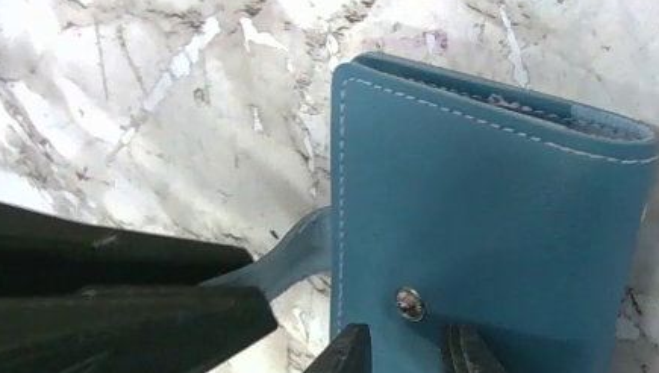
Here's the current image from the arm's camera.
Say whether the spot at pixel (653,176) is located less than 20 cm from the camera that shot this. Yes
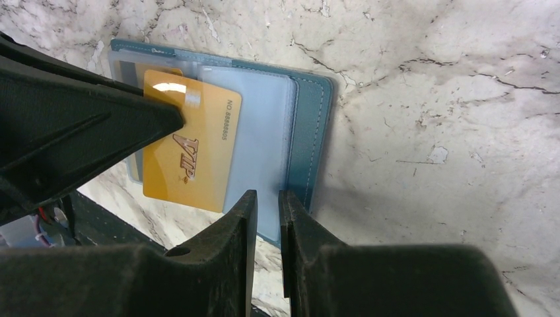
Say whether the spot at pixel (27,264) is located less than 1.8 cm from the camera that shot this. No
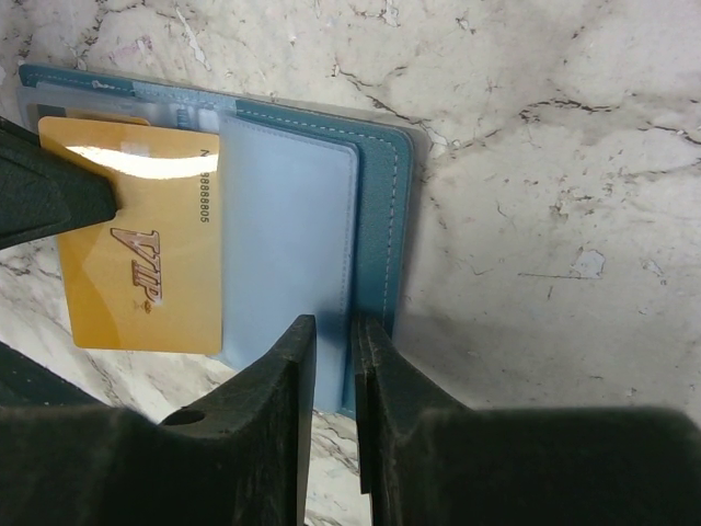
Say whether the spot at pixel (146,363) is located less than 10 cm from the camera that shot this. No
